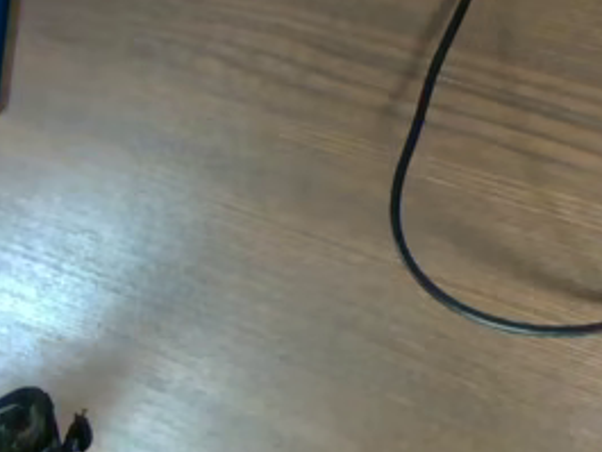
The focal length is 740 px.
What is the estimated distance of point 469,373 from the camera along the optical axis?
1.126 feet

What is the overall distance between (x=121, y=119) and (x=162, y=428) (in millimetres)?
175

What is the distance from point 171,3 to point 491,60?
17.7 cm

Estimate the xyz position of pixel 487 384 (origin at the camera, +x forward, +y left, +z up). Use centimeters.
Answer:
(33.9, -8.7, -7.4)

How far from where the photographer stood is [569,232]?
12.20 inches

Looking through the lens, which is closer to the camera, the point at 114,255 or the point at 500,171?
the point at 500,171

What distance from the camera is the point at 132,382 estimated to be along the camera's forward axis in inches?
17.65

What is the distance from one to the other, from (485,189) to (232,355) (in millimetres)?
167

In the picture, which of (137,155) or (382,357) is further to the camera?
(137,155)

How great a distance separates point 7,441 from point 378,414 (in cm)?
29.6

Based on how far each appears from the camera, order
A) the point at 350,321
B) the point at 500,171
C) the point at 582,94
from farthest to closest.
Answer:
the point at 350,321 > the point at 500,171 > the point at 582,94

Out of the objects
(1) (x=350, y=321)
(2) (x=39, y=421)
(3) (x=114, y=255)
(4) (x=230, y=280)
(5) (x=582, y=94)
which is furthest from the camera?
(3) (x=114, y=255)

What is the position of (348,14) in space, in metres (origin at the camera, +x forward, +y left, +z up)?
(0.346, -0.023, 0.101)

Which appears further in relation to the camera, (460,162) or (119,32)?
(119,32)

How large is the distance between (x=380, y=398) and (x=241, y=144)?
14.6 cm

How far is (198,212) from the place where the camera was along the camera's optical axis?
40.7 centimetres

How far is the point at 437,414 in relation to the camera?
0.35 meters

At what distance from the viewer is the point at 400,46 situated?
0.34 m

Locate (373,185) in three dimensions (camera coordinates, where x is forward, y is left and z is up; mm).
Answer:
(353, -36, 20)

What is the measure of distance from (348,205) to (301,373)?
0.09m

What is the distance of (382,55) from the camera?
0.34 m

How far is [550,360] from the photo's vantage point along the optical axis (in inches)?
12.70

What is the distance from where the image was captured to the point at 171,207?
1.364ft
